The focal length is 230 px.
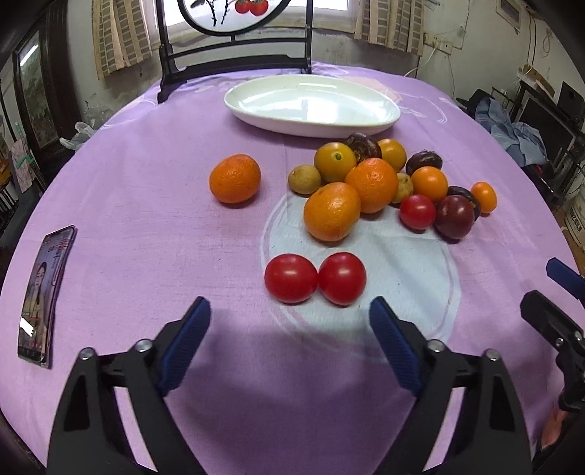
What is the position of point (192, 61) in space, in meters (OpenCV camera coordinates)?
(-0.491, -0.910, 0.786)

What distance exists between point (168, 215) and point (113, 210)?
7.8cm

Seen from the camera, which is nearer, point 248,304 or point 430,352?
point 430,352

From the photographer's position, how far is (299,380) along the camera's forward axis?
107 millimetres

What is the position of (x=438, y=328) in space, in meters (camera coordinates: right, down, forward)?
(0.102, 0.060, 0.120)

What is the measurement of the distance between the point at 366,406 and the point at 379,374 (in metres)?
0.021

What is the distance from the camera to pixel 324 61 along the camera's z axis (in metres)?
0.846

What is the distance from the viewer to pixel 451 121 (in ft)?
1.066

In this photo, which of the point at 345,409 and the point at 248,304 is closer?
the point at 345,409

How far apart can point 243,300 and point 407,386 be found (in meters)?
0.105

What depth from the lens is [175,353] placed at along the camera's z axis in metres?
0.070

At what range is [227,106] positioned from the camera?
234 millimetres

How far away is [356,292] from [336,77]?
510 millimetres

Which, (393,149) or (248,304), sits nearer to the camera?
(248,304)

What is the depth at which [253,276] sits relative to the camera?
14.6cm

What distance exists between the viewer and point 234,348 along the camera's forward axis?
0.118 metres

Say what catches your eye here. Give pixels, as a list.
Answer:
- white plate [256, 110]

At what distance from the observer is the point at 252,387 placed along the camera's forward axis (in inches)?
4.11
